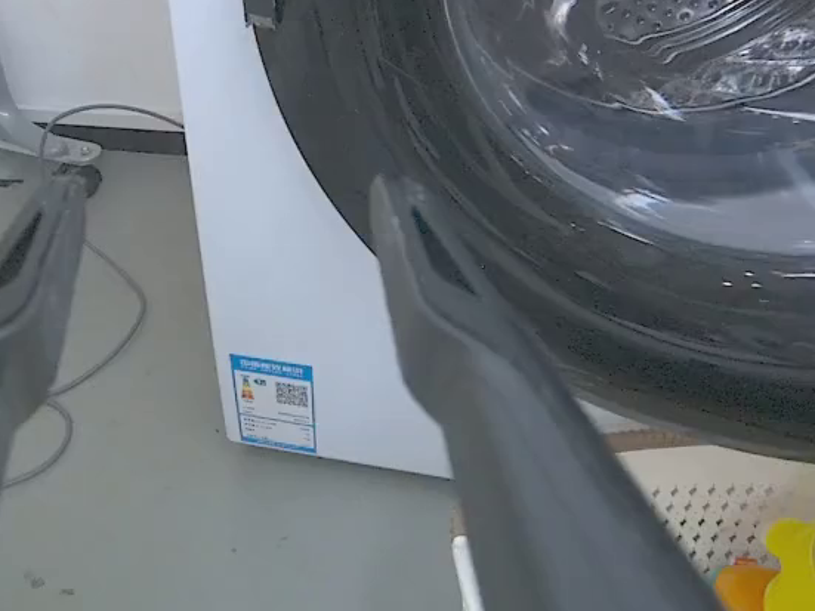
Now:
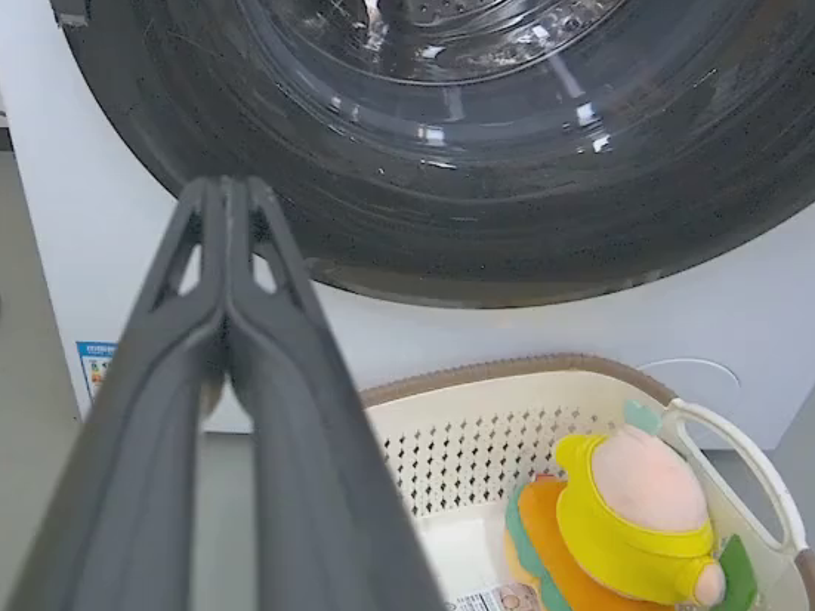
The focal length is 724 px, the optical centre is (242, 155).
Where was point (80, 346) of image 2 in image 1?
[233, 359]
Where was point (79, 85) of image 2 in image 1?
[261, 90]
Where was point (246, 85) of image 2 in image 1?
[441, 98]
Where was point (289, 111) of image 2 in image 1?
[486, 130]
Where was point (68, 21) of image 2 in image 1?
[257, 23]
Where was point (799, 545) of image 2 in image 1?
out of view
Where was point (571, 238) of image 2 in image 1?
out of view
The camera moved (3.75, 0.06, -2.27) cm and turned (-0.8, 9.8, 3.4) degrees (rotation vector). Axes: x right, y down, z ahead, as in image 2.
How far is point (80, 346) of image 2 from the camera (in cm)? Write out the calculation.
Same point in image 1: (233, 359)
Lens distortion: small
Corrected for the turn = (233, 359) rotated by (0.8, -9.8, -3.4) degrees = (120, 355)
Disparity in x = 120 - 80 = 40 px
Pixels from centre = 120 - 242 = -122 px
Depth = (focal length * move right - pixels from centre * move ahead) / disparity = (724 * 3.75 - (-122) * (-2.27)) / 40 = (2715 - 276.94) / 40 = 2438.06 / 40 = 61.0 cm
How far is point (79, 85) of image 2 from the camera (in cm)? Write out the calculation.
Same point in image 1: (261, 90)
Lens distortion: small
Corrected for the turn = (261, 90) rotated by (0.8, -9.8, -3.4) degrees = (132, 82)
Disparity in x = 132 - 79 = 53 px
Pixels from centre = 132 - 242 = -110 px
Depth = (focal length * move right - pixels from centre * move ahead) / disparity = (724 * 3.75 - (-110) * (-2.27)) / 53 = (2715 - 249.7) / 53 = 2465.3 / 53 = 46.5 cm
